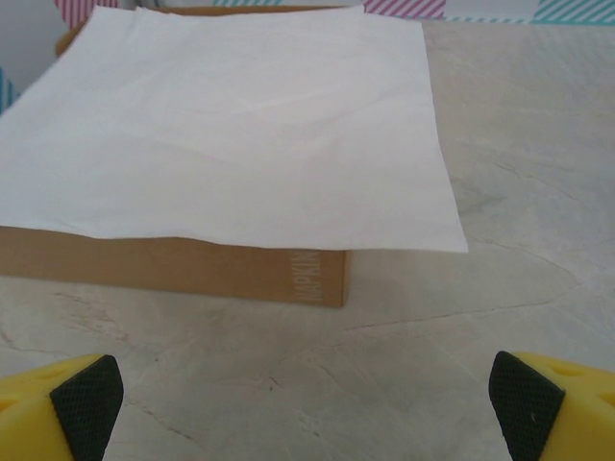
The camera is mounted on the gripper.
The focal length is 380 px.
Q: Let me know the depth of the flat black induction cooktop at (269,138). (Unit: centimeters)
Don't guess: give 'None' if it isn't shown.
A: None
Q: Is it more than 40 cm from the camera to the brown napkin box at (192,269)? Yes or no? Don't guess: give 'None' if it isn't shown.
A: No
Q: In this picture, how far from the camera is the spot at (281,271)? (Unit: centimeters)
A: 16.2 cm
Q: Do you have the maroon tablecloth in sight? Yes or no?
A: No
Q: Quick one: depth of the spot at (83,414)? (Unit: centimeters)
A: 7.8 cm
